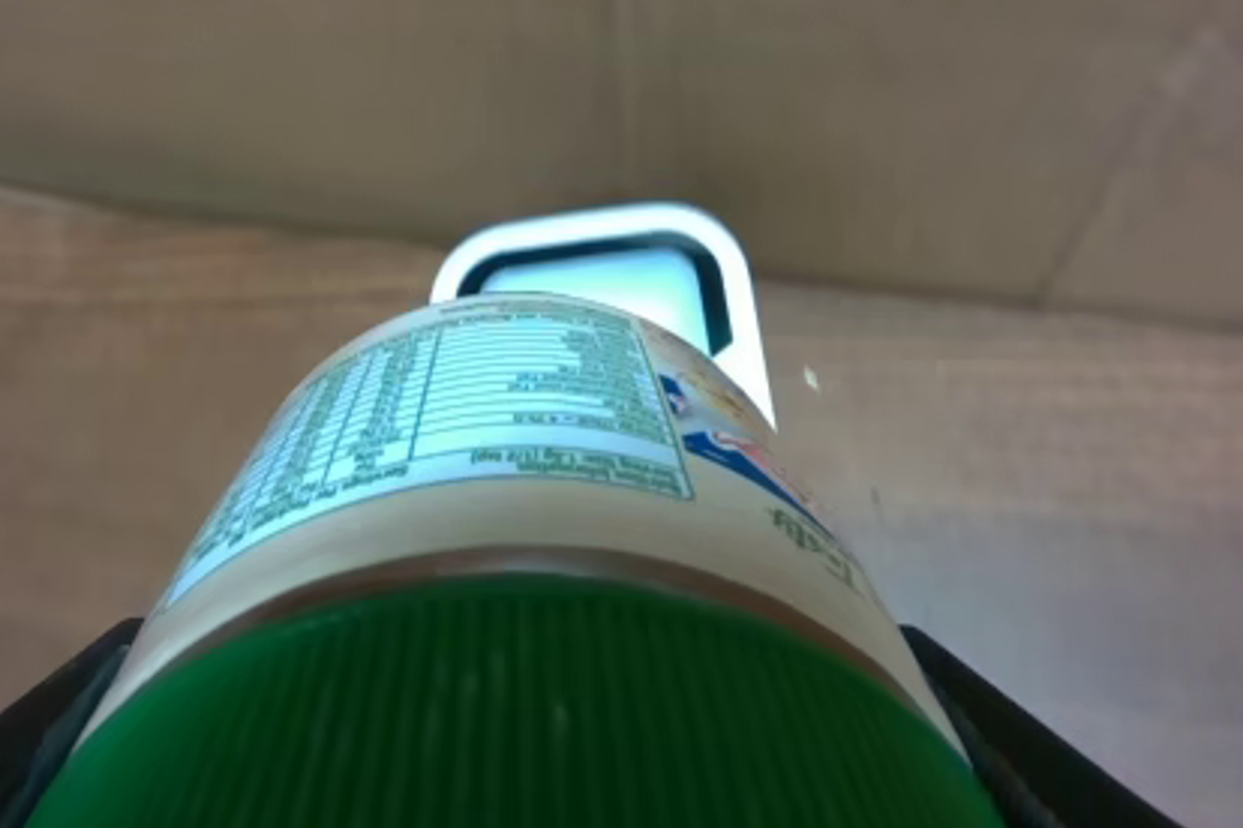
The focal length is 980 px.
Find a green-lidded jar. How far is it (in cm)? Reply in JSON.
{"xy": [523, 643], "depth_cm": 6.1}
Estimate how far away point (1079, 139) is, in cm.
26.9
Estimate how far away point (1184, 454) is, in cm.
30.5
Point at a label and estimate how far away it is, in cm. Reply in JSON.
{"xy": [508, 394], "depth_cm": 9.0}
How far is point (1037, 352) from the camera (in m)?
0.329
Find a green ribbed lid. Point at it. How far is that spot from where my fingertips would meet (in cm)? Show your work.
Where the fingertips would meet: at (541, 676), depth ~ 9.5 cm
Green ribbed lid: at (508, 715), depth ~ 5.7 cm
Forward = object depth - fingertip depth = 5.7 - 9.5 = -3.8 cm
Right of the fingertips ~ -0.2 cm
Down from the fingertips ~ -1.2 cm
Distance = sqrt(forward**2 + right**2 + down**2) = sqrt((-3.8)**2 + (-0.2)**2 + (-1.2)**2) = 4.0 cm
